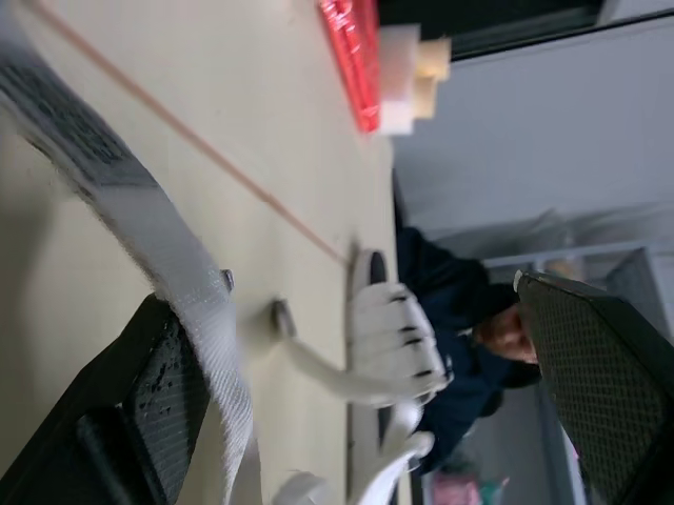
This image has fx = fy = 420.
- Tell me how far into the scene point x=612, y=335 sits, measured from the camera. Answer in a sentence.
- The distance from the camera to point x=612, y=335 is 66 mm.
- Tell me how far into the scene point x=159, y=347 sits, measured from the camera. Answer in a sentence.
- The distance from the camera to point x=159, y=347 is 62 mm.
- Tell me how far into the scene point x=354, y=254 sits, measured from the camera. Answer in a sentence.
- The distance from the camera to point x=354, y=254 is 416 mm.
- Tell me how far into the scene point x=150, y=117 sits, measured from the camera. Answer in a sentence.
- The distance from the camera to point x=150, y=117 is 131 mm.
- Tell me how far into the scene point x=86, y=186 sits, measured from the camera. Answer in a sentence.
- The distance from the camera to point x=86, y=186 is 64 mm.
